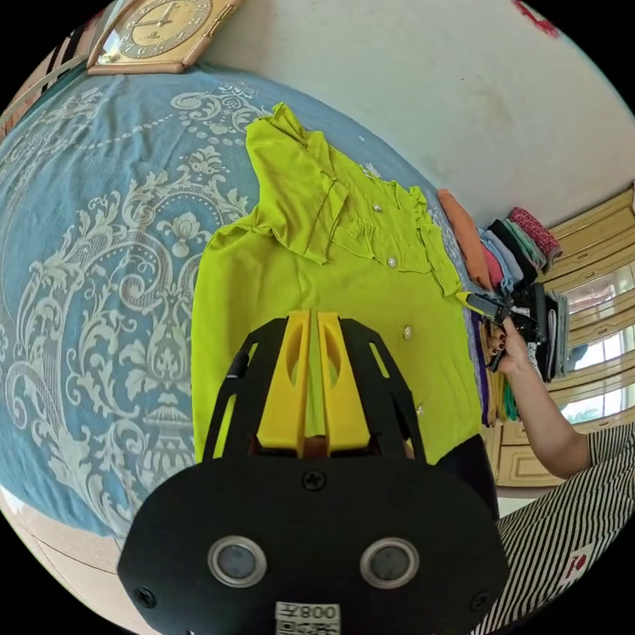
Operator: Which sits in front relative to the camera, pixel (269, 156) or pixel (155, 480)? Tell me briefly.
Robot: Pixel (155, 480) is in front.
Operator: whats closer to the camera pixel (246, 206) or pixel (220, 245)
Tell me briefly.
Robot: That's pixel (220, 245).
Operator: distance from camera to pixel (435, 249)? Tell me briefly.
Robot: Roughly 693 mm.
Operator: Estimate the distance from the camera to pixel (352, 255). Tell me briefly.
Robot: Depth: 447 mm.
Operator: camera to pixel (223, 209) distance pls
Tell me briefly.
Robot: Close to 315 mm.
Operator: Can you measure pixel (155, 480) to pixel (269, 156)? Tell me briefly.
Robot: Roughly 584 mm.
Operator: What is the true 3D distance from pixel (352, 255) to pixel (246, 206)? Tell me briefly.
Robot: I'd say 238 mm.
